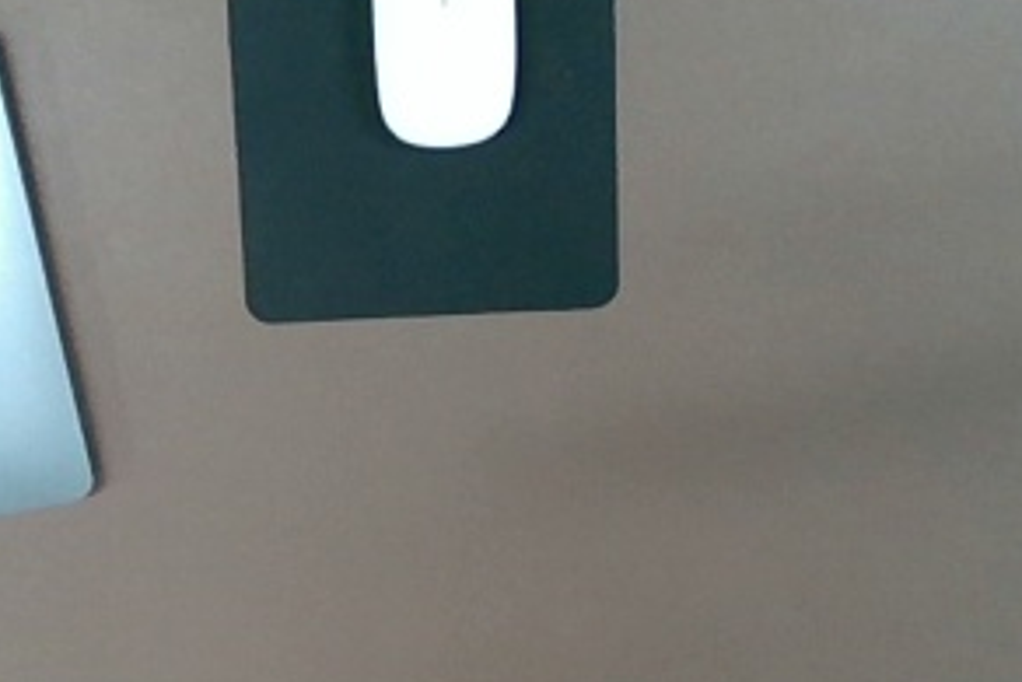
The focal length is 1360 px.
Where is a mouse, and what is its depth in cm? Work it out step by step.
Location: (446, 36)
Edges: (372, 6), (512, 6)
Size in pixels = 512 − 372 = 140 px
Real size ≈ 5.8 cm
Depth = focal length × real size / size in pixels = 1360 × 5.8 / 140 = 56.3 cm
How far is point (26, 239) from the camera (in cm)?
59.5
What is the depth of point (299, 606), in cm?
63.5
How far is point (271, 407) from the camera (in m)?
0.62
